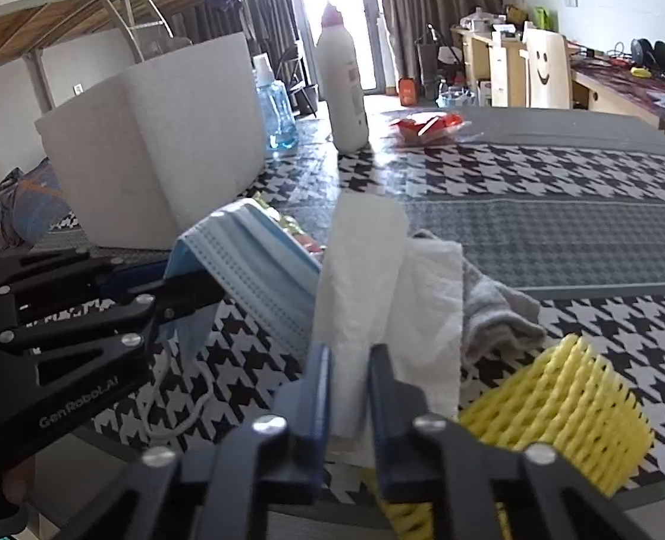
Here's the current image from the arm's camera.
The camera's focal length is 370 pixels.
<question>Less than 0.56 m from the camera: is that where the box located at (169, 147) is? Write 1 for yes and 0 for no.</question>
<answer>1</answer>
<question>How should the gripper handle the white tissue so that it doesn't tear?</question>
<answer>Grip lightly and lift slowly</answer>
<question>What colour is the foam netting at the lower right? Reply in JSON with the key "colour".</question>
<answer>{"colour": "yellow"}</answer>
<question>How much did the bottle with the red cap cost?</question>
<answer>I can't tell its price from the photo.</answer>
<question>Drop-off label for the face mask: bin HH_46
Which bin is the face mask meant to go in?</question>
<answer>Bin HH_46</answer>
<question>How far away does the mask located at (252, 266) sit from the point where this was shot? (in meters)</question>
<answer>0.151 m.</answer>
